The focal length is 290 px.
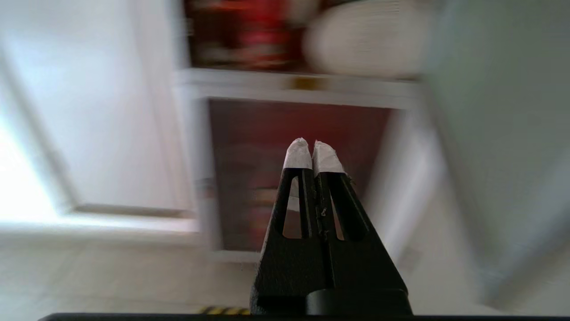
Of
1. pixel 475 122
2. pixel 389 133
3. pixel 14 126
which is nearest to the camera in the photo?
pixel 475 122

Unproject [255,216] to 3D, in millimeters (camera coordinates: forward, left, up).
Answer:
(1041, 109, -202)

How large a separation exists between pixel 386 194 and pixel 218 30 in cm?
68.9

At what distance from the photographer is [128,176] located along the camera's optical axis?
3.992 feet

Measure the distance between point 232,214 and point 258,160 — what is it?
268 mm

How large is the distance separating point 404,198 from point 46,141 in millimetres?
1323

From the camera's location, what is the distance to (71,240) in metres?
1.388

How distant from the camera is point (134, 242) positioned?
1.410 meters

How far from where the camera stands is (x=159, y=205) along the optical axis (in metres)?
1.322

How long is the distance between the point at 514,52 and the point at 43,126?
1.416 meters

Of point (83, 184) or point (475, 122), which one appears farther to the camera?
point (83, 184)

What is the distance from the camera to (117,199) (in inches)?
51.23

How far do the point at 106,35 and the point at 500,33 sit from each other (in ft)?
3.308

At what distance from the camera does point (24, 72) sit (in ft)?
3.128

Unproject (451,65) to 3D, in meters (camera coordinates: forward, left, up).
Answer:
(0.636, -0.365, 0.208)

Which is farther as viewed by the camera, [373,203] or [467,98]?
[373,203]

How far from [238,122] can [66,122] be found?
0.726 m

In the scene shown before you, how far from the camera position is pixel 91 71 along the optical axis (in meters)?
0.946

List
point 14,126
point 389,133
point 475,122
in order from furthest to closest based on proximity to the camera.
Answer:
point 14,126, point 389,133, point 475,122

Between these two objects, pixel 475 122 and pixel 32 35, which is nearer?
pixel 475 122

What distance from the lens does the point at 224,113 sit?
0.791 m

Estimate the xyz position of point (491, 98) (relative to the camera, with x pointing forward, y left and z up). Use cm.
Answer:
(53.3, -38.0, 11.4)

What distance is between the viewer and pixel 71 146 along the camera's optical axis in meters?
1.130
